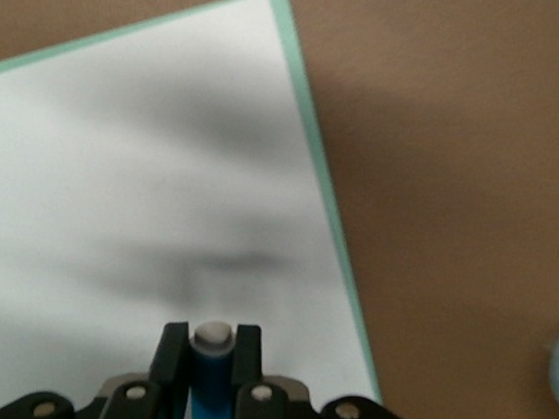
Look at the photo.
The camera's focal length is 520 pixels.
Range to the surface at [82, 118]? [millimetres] 250 mm
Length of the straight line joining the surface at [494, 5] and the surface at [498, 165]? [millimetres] 79 mm
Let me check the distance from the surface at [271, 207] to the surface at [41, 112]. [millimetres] 126 mm
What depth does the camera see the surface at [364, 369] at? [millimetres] 297 mm
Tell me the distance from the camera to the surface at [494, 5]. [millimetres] 247 mm
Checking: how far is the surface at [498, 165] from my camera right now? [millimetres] 270 mm
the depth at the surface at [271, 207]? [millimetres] 268 mm
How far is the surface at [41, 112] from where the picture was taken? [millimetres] 248 mm
